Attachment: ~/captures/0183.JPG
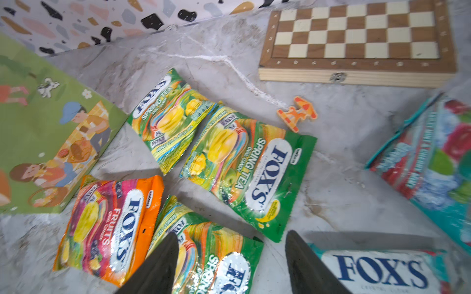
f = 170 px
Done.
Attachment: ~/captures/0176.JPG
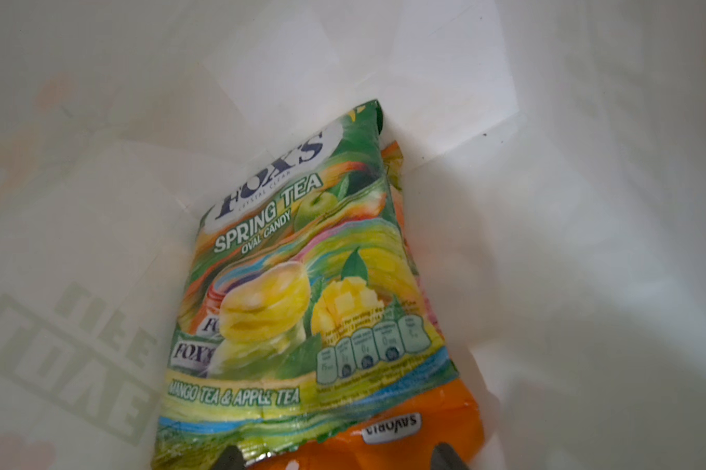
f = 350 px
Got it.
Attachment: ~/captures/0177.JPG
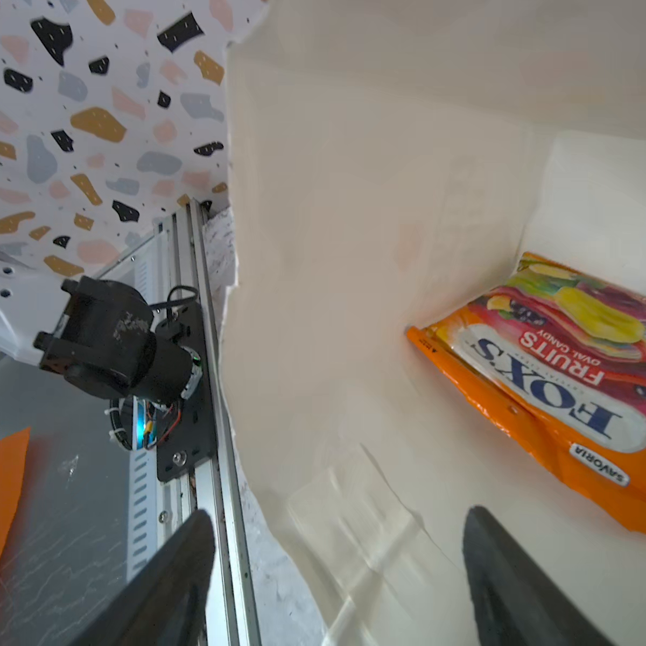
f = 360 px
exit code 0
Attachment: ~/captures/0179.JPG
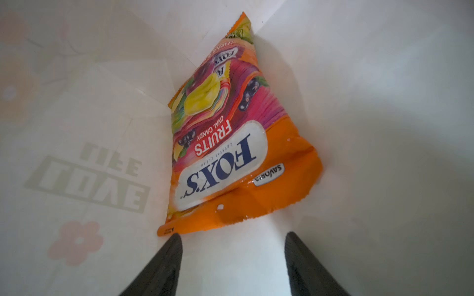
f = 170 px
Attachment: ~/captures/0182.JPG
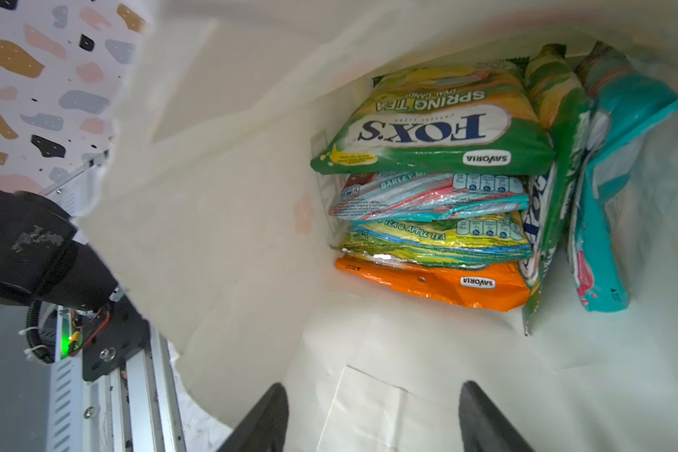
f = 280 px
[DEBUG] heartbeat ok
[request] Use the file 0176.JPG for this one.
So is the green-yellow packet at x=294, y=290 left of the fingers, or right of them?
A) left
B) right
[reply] A
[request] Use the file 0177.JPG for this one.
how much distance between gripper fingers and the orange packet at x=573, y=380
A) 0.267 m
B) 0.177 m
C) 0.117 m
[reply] B
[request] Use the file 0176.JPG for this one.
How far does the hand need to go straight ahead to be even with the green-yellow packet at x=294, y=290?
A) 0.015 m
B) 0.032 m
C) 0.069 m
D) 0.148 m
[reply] C
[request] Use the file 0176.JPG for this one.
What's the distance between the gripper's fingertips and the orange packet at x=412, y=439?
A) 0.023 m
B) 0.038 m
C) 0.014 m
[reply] B
